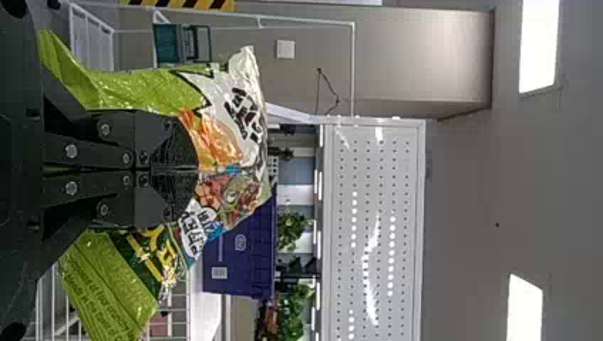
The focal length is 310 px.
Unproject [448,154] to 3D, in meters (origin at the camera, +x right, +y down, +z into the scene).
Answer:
(1.357, -0.140, 2.833)

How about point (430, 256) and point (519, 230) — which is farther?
point (430, 256)

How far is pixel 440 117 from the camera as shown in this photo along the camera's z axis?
2791mm

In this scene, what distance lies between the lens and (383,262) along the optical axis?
0.588 metres

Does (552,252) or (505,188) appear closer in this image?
(552,252)

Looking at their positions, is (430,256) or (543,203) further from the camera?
(430,256)

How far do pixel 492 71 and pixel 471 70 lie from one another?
0.167 metres

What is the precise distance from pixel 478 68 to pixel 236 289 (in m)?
2.221

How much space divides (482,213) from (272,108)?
2.383m

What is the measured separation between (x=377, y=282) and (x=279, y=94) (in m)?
1.816

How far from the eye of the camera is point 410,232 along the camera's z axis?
59.0cm

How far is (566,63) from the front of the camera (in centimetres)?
167.6

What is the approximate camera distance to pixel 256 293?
1.415 metres

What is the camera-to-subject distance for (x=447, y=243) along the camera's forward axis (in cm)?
281.8

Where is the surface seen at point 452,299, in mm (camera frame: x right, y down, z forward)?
(1325, 1139, 2678)

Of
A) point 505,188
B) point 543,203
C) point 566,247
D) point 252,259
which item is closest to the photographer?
point 252,259

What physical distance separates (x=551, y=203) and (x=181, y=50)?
7.345 feet

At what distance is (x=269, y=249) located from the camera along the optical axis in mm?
1406

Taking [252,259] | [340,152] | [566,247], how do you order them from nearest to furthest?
[340,152]
[252,259]
[566,247]

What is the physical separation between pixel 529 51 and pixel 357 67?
1.076 m

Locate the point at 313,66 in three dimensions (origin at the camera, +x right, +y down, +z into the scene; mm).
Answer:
(86, -743, 2212)

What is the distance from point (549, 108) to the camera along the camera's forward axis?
1770 millimetres

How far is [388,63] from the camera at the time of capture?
2208 mm
